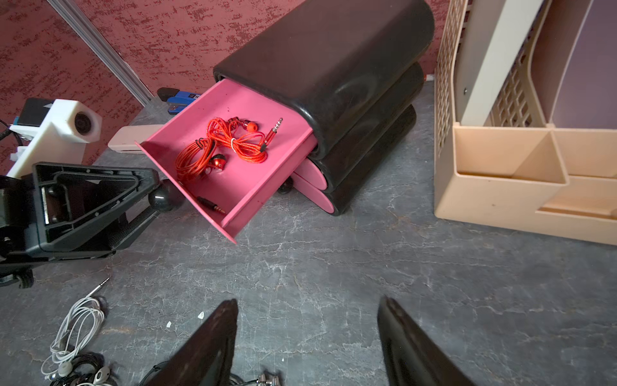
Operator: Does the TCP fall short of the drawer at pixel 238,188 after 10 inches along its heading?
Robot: no
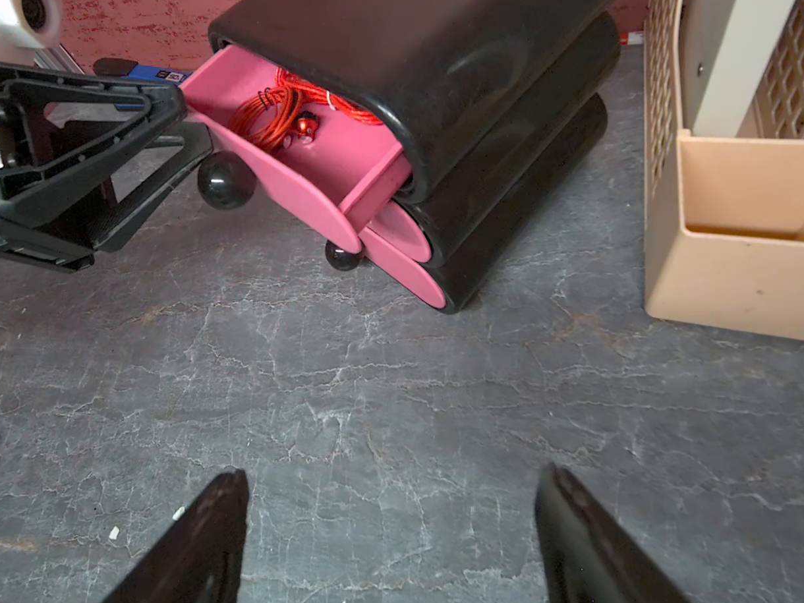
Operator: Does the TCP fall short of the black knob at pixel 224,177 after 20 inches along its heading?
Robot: no
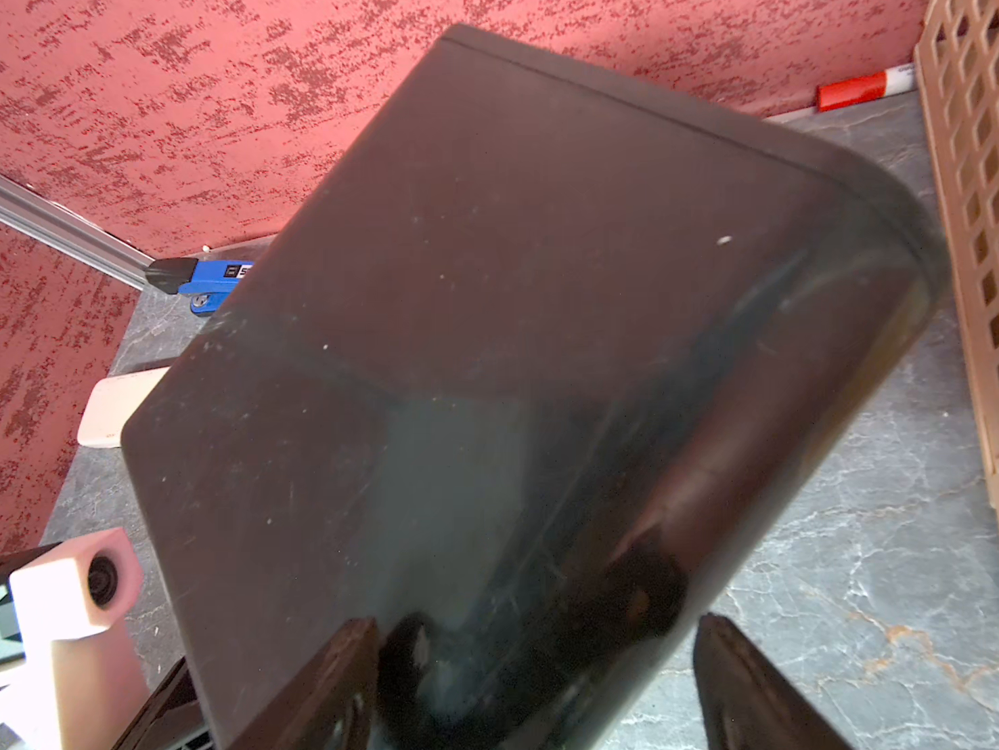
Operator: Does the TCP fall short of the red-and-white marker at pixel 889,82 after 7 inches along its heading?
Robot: yes
